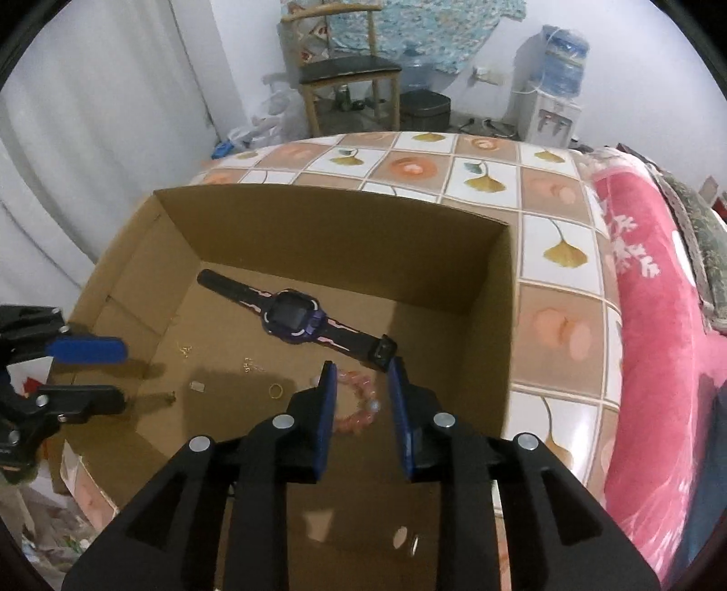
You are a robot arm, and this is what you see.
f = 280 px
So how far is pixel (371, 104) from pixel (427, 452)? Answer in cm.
181.8cm
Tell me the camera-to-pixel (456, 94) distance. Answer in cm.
122.5cm
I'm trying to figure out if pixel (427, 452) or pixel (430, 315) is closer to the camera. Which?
pixel (427, 452)
